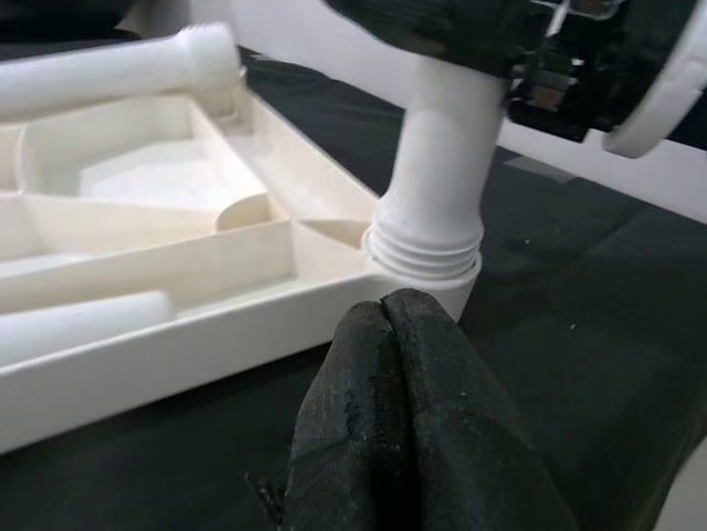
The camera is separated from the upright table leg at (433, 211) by 183 millimeters.
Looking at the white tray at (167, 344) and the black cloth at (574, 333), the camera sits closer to the white tray.
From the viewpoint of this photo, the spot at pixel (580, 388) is 207 millimeters away.
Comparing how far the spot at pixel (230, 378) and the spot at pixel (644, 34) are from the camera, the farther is the spot at pixel (230, 378).
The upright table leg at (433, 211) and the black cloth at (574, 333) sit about 116 millimeters from each other.
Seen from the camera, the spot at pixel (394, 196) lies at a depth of 189 millimeters.
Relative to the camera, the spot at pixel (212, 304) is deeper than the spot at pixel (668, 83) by 109 millimeters.
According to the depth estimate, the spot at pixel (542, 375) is 211 millimeters from the camera.
